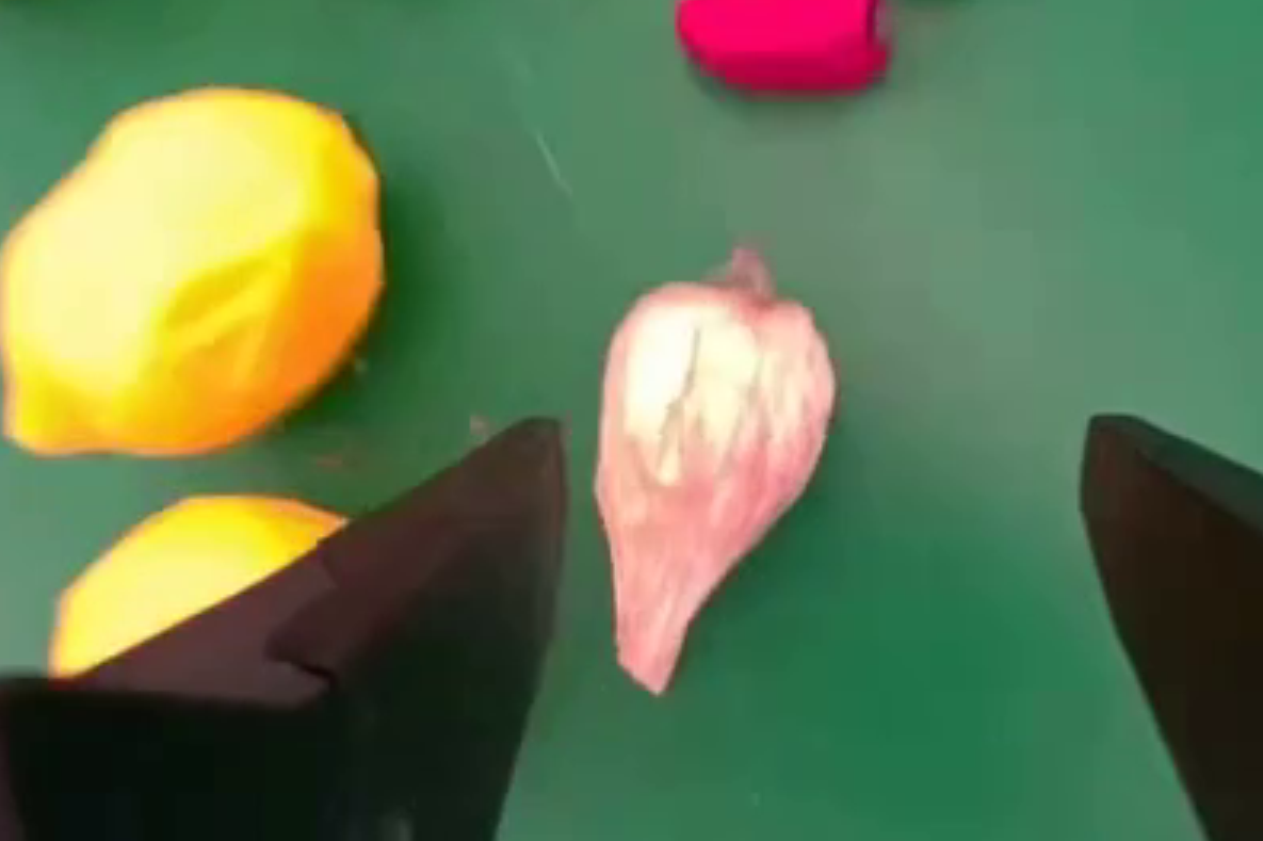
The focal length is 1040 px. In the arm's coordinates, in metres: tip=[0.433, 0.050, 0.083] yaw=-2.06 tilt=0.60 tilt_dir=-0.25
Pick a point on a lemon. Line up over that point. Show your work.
Lemon: pixel (190, 267)
Where the gripper would land: (848, 489)
Gap right in the image ≈ -0.099 m
Gap up in the image ≈ 0.032 m
Image right, in the arm's axes = (cos(yaw), sin(yaw)) = (cos(-2.06), sin(-2.06)) = (-0.470, -0.883)
Image up, in the arm's axes = (-sin(yaw), cos(yaw)) = (0.883, -0.470)
Move = gap right × image right + gap up × image up = -0.099 × (-0.470, -0.883) + 0.032 × (0.883, -0.470) = (0.075, 0.072) m
Goal = tip + move = (0.433, 0.050) + (0.075, 0.072) = (0.508, 0.122) m
Length of the move = √(0.075² + 0.072²) = 0.104 m
Lined up before moving (within 0.02 m)? 0.104 ≥ 0.02, so no
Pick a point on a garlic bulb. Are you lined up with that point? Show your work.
Garlic bulb: pixel (714, 417)
Where the gripper would land: (848, 489)
Gap right in the image ≈ -0.019 m
Gap up in the image ≈ 0.009 m
Image right, in the arm's axes = (cos(yaw), sin(yaw)) = (cos(-2.06), sin(-2.06)) = (-0.470, -0.883)
Image up, in the arm's axes = (-sin(yaw), cos(yaw)) = (0.883, -0.470)
Move = gap right × image right + gap up × image up = -0.019 × (-0.470, -0.883) + 0.009 × (0.883, -0.470) = (0.017, 0.013) m
Goal = tip + move = (0.433, 0.050) + (0.017, 0.013) = (0.450, 0.063) m
Length of the move = √(0.017² + 0.013²) = 0.021 m
Lined up (within 0.02 m)? 0.021 ≥ 0.02, so no
